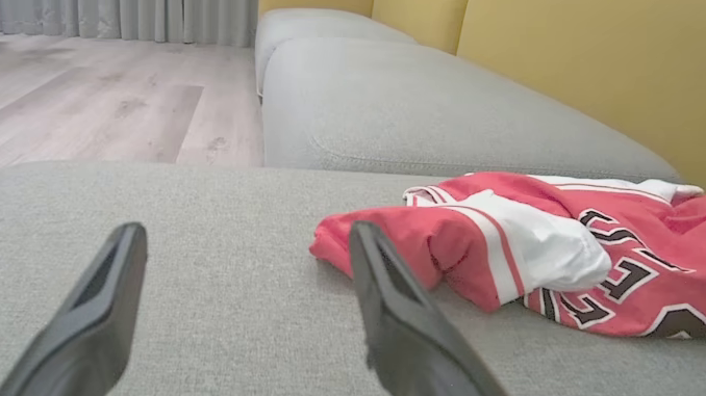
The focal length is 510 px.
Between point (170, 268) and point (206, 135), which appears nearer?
point (170, 268)

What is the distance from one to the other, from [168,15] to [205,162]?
2.43m

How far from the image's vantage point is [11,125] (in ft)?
5.04

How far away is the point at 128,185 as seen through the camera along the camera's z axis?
41.0 cm

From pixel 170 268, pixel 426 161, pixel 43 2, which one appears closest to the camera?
pixel 170 268

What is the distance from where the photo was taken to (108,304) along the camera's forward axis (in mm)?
75

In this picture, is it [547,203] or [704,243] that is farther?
[547,203]

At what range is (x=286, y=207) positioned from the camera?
400 millimetres

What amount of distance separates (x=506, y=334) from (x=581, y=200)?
131 mm

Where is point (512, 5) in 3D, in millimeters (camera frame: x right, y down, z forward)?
(402, -497, 1409)

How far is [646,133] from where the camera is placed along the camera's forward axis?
93.4cm

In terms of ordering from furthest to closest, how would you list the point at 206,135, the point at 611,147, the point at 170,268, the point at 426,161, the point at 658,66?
the point at 206,135 > the point at 658,66 > the point at 611,147 > the point at 426,161 > the point at 170,268

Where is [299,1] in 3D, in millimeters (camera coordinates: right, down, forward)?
(-291, -1064, 2739)

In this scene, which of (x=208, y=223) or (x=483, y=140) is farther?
(x=483, y=140)

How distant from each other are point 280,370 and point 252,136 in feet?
5.11

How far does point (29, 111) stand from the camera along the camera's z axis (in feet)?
5.51

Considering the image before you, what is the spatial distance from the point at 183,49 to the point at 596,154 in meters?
2.98

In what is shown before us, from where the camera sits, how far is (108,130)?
1.61m

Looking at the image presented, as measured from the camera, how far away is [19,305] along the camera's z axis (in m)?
0.25

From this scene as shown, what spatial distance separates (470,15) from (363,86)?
2.864 feet

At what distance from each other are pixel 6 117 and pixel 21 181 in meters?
1.53

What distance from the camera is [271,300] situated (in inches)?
11.19

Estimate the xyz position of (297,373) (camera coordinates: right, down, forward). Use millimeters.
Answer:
(-27, 84, 241)
